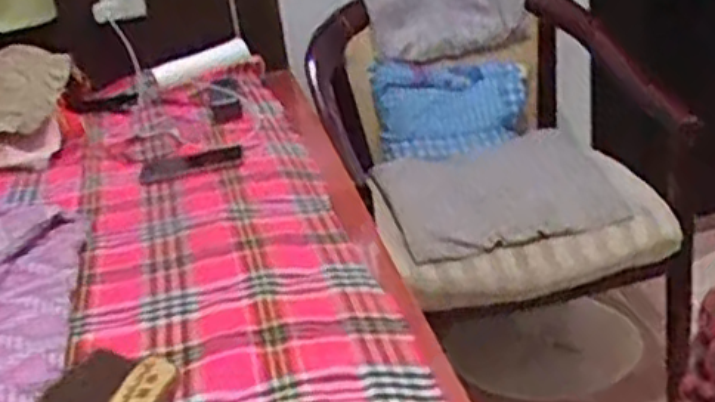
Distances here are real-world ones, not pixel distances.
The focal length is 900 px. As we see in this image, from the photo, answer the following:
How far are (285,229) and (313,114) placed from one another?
0.654 meters

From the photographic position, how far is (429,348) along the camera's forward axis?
93.8 cm

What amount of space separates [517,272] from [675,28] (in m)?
1.073

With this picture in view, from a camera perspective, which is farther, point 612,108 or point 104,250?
point 612,108

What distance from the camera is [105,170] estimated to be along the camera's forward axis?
147.4 centimetres

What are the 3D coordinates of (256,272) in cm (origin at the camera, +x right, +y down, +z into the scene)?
(-12.4, 8.8, 109.6)

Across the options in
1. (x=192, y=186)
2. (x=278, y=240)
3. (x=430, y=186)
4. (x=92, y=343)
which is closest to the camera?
(x=92, y=343)

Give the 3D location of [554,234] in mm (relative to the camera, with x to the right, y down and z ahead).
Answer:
(344, 58, 1566)

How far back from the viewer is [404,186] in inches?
69.33

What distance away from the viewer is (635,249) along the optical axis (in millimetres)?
1546

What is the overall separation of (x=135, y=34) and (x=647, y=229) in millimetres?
1116

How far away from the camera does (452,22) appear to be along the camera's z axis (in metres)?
1.976

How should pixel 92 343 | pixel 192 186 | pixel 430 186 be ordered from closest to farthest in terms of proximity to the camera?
pixel 92 343 < pixel 192 186 < pixel 430 186

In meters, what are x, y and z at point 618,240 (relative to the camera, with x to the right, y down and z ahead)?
(0.450, 0.068, 1.550)

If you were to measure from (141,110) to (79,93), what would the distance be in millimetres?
125

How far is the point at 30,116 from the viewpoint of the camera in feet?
5.141

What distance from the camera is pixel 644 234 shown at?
1.551 meters

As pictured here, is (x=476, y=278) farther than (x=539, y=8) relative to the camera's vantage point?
No

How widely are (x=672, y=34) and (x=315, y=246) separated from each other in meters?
1.470

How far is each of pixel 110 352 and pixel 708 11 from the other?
1860mm

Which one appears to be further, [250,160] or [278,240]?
[250,160]

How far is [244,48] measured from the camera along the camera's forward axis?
188.1cm

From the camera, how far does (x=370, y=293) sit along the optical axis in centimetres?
104.2
